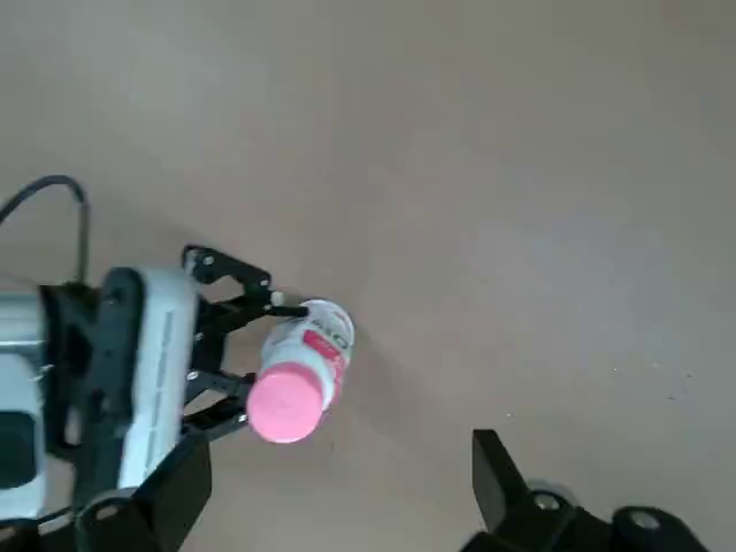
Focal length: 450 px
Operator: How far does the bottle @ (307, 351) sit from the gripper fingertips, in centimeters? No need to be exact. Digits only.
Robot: 11
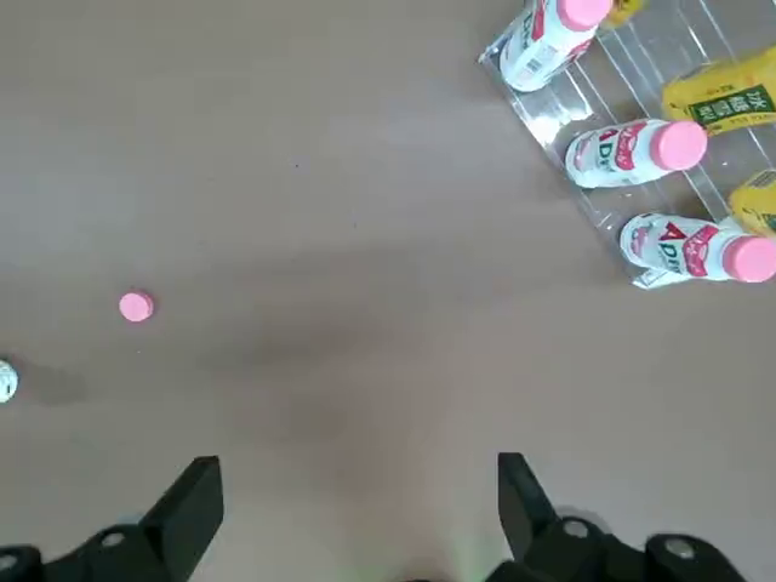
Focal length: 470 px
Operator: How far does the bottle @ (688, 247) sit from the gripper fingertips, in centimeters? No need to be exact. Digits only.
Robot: 44
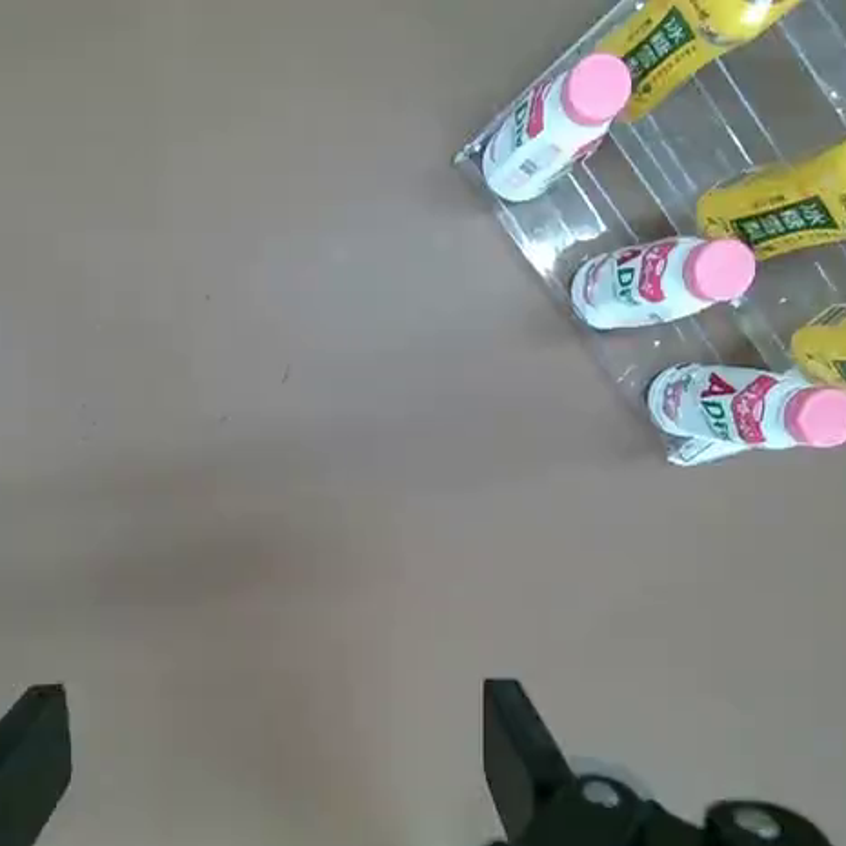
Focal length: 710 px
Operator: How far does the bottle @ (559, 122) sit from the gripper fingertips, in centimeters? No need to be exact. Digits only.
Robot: 43
